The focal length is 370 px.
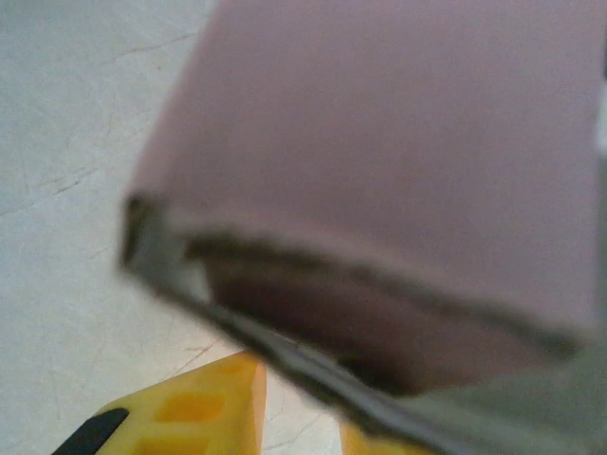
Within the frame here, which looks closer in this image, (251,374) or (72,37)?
(251,374)

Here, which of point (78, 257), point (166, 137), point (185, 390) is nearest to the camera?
point (185, 390)

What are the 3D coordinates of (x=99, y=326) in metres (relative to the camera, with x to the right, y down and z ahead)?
(-0.071, 0.035, 0.132)

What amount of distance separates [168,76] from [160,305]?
3.87 inches

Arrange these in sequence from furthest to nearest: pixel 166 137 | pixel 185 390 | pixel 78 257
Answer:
pixel 166 137 → pixel 78 257 → pixel 185 390

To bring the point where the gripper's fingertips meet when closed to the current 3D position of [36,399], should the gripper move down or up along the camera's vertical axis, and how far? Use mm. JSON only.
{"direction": "down", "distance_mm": 21}

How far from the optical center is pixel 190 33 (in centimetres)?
17.1

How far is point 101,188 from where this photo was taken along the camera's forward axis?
0.468ft

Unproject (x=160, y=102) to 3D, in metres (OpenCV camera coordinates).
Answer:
(-0.059, -0.054, 0.158)

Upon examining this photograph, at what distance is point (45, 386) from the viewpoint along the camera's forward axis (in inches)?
4.84

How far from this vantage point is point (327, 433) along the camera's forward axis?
0.153 m

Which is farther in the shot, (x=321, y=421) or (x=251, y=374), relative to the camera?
(x=321, y=421)

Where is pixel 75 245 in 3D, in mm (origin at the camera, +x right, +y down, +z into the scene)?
(-82, 6, 135)

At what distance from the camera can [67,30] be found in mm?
151

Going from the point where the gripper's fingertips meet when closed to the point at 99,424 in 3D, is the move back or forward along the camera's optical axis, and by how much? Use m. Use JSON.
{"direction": "back", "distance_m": 0.034}

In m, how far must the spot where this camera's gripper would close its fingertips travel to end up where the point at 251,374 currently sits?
0.021

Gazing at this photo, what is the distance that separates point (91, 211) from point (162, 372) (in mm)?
66

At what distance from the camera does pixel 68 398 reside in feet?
0.409

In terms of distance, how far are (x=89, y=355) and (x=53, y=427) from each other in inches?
0.92

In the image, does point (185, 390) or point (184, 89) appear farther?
point (184, 89)

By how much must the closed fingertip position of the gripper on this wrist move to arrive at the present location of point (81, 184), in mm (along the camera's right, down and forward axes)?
(-83, -52, 48)

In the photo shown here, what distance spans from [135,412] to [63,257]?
0.306 ft

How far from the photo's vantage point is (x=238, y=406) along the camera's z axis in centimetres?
6.4

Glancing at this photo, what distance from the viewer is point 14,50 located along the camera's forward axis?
14.2 cm

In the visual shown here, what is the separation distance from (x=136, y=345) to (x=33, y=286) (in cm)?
4.0

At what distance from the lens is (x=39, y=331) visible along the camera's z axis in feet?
0.413
